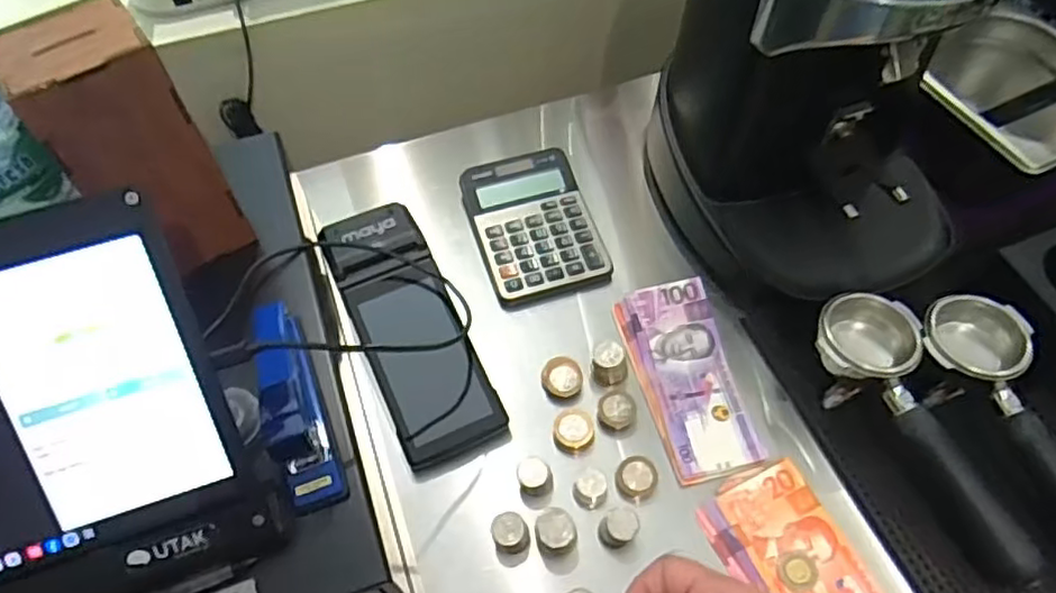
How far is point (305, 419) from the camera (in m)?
0.42
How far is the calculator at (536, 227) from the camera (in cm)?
63.3
